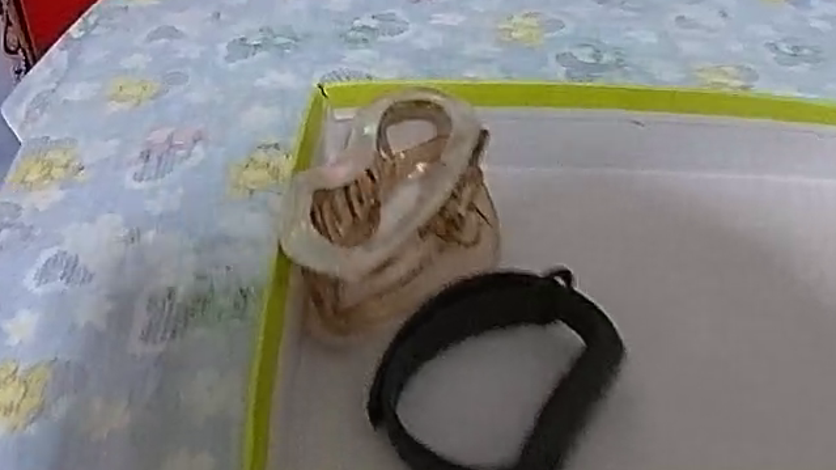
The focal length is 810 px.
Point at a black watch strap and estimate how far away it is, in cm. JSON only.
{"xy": [497, 300], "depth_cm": 21.2}
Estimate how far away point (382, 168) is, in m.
0.220
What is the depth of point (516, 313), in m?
0.216
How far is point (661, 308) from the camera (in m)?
0.230
